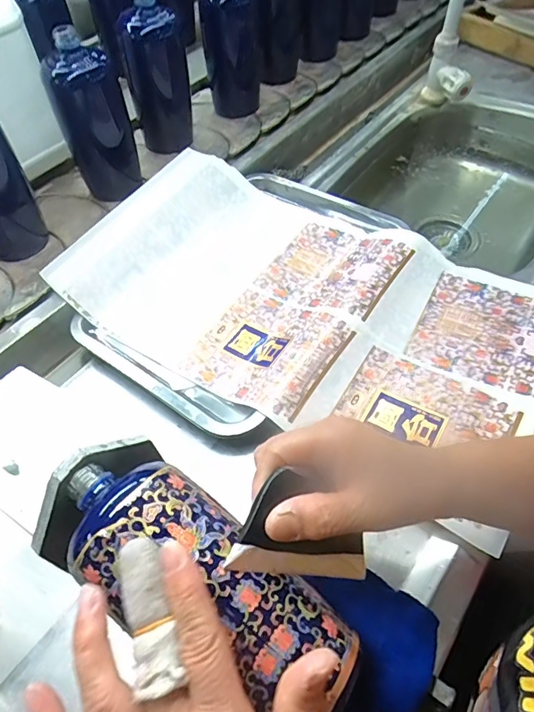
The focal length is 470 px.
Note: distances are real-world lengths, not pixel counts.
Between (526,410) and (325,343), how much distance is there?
0.618ft

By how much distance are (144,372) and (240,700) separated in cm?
31.8

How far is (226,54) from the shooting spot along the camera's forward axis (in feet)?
2.335

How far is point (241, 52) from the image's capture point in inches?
28.19

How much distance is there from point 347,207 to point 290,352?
240mm

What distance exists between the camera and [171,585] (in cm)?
22.1

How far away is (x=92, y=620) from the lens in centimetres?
21.6

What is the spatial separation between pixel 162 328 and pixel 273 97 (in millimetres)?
517

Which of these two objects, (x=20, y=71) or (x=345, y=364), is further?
(x=20, y=71)

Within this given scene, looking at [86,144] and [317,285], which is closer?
[317,285]

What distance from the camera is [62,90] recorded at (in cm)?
54.0

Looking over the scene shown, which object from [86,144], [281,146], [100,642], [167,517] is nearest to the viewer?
[100,642]

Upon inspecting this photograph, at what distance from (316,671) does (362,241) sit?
46.8cm

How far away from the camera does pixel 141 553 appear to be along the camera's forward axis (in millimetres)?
232

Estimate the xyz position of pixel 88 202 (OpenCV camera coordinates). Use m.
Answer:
(-0.247, -0.212, 0.650)

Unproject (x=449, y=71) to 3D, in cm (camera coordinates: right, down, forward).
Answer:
(29.7, -46.4, 76.7)

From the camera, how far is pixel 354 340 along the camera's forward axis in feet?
1.540

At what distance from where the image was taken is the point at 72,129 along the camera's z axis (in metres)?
0.572

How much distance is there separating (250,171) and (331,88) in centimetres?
27.2

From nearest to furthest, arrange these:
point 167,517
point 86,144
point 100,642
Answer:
point 100,642, point 167,517, point 86,144

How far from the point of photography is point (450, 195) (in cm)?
80.7

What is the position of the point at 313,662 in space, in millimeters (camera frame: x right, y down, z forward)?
(20, 130, 200)

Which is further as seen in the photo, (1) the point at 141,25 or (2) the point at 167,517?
(1) the point at 141,25
